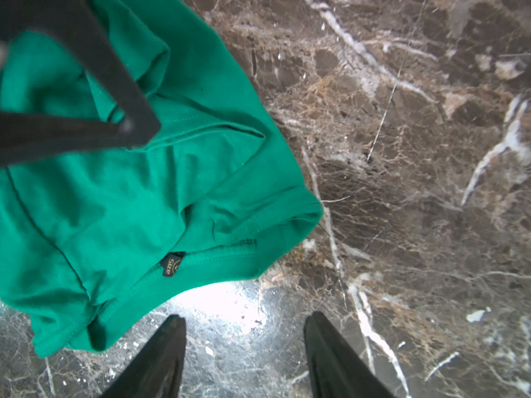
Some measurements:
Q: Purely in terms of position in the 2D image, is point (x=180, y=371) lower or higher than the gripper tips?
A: Lower
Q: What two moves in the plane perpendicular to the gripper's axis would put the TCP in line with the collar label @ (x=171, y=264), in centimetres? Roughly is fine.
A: Left 5cm, down 2cm
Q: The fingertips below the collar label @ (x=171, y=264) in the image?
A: Yes
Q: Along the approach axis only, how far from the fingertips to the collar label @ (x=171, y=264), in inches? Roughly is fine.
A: About 2in
